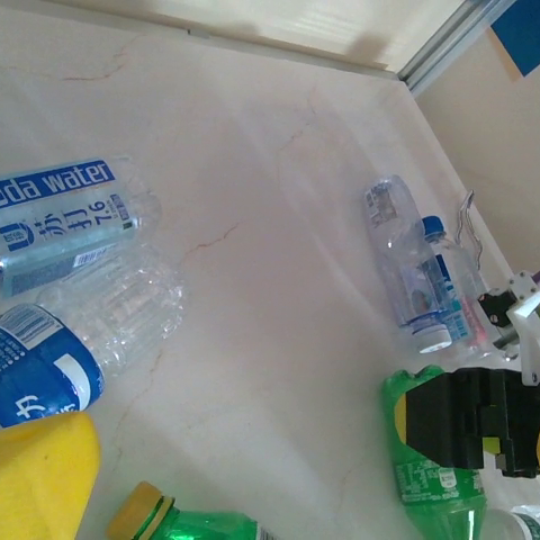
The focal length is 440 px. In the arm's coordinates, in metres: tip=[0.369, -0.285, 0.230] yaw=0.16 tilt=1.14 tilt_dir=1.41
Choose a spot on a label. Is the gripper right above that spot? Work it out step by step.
Label: at (28, 370)
Going straight down, the gripper lands at: (110, 509)
Offset right in the picture: about -0.056 m
Offset up in the picture: about 0.049 m
Picture right, in the arm's axes = (cos(yaw), sin(yaw)) = (cos(0.16), sin(0.16)) = (0.987, 0.159)
Picture up, in the arm's axes = (-sin(yaw), cos(yaw)) = (-0.159, 0.987)
Move = offset right * picture right + offset up * picture up = -0.056 * (0.987, 0.159) + 0.049 * (-0.159, 0.987) = (-0.063, 0.039) m
Target = tip + move = (0.369, -0.285) + (-0.063, 0.039) = (0.306, -0.246) m
Distance to move = sqrt((-0.063)^2 + 0.039^2) = 0.074 m
Lined up (within 0.02 m)? 0.074 >= 0.02, so no
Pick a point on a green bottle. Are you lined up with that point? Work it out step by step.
Green bottle: at (442, 500)
Going straight down, the gripper lands at: (110, 509)
Offset right in the picture: about 0.221 m
Offset up in the picture: about 0.015 m
Picture right, in the arm's axes = (cos(yaw), sin(yaw)) = (cos(0.16), sin(0.16)) = (0.987, 0.159)
Picture up, in the arm's axes = (-sin(yaw), cos(yaw)) = (-0.159, 0.987)
Move = offset right * picture right + offset up * picture up = 0.221 * (0.987, 0.159) + 0.015 * (-0.159, 0.987) = (0.216, 0.050) m
Target = tip + move = (0.369, -0.285) + (0.216, 0.050) = (0.585, -0.235) m
Distance to move = sqrt(0.216^2 + 0.050^2) = 0.222 m
Lined up (within 0.02 m)? 0.222 >= 0.02, so no
